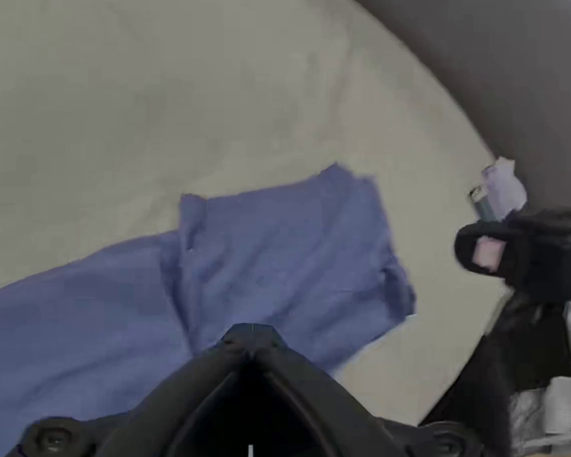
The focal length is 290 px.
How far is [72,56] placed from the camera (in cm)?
25.4

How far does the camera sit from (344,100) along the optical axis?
1.441 feet

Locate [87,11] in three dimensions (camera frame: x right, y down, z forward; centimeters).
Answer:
(-32.0, -35.5, 29.6)

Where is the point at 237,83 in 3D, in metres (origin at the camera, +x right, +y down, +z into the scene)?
(-0.063, -0.196, 0.350)

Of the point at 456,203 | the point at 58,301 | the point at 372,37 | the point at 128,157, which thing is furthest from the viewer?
the point at 372,37

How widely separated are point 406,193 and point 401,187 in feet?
0.039

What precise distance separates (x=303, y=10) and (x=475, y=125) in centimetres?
56.0

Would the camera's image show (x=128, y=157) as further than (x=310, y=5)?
No

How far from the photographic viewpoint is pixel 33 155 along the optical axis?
0.642ft

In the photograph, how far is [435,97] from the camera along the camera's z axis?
0.660 metres

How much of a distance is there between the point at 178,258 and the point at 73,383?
0.435ft

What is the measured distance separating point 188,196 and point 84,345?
15.7 centimetres

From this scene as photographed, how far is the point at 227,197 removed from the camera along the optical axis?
26.9 cm

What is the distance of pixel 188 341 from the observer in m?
0.198

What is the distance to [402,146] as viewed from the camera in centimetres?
45.6

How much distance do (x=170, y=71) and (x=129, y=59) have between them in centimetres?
6.3

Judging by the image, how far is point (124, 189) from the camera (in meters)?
0.229

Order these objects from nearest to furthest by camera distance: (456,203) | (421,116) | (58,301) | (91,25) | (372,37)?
(58,301)
(91,25)
(456,203)
(421,116)
(372,37)

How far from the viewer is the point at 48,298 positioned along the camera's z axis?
6.42 inches

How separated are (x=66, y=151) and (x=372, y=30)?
878 mm

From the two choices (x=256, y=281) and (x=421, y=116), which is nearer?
(x=256, y=281)

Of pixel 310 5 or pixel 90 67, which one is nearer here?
pixel 90 67

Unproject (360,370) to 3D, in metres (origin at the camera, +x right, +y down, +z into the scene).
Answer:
(0.077, 0.143, 0.263)
